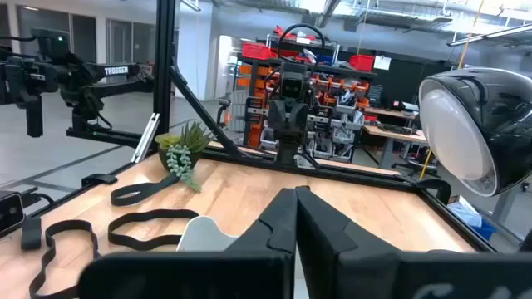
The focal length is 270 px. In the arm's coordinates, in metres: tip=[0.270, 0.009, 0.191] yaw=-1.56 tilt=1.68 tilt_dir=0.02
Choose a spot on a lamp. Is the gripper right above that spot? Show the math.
Lamp: at (475, 100)
Where the gripper would land: below the image
Gap right in the image ~ 0.162 m
Gap up in the image ~ 0.131 m
Image right, in the arm's axes = (cos(yaw), sin(yaw)) = (cos(-1.56), sin(-1.56)) = (0.011, -1.000)
Image up, in the arm's axes = (-sin(yaw), cos(yaw)) = (1.000, 0.011)
Move = gap right * image right + gap up * image up = 0.162 * (0.011, -1.000) + 0.131 * (1.000, 0.011) = (0.133, -0.161) m
New position = tip + move = (0.270, 0.009) + (0.133, -0.161) = (0.403, -0.152) m
Distance to move = sqrt(0.133**2 + (-0.161)**2) = 0.209 m
Lined up (within 0.02 m)? 0.209 >= 0.02, so no
